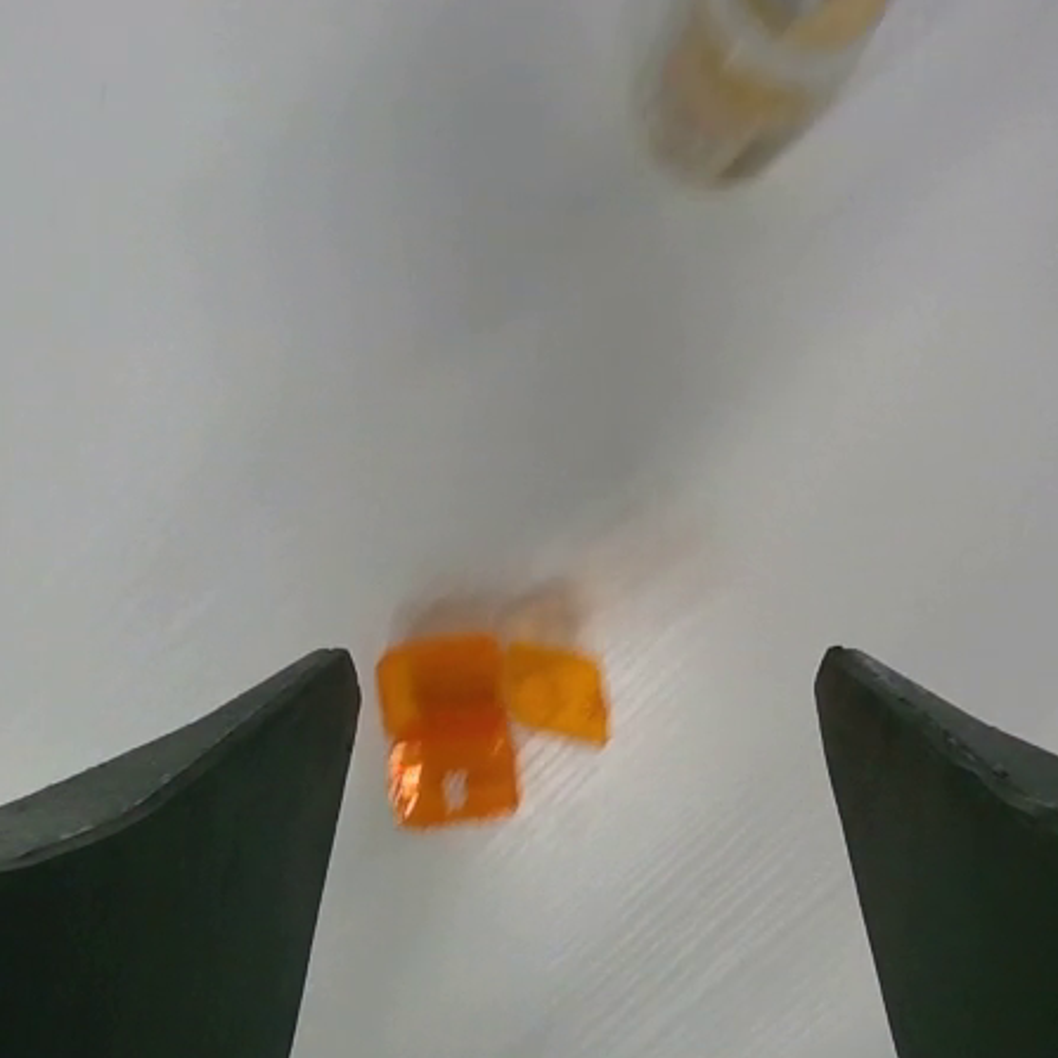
is the small orange box at x=552, y=685 thinner than 49 millimeters across
[A] No
[B] Yes

B

Which is closer: the small orange box at x=552, y=685, the bottle?
[A] the bottle
[B] the small orange box

A

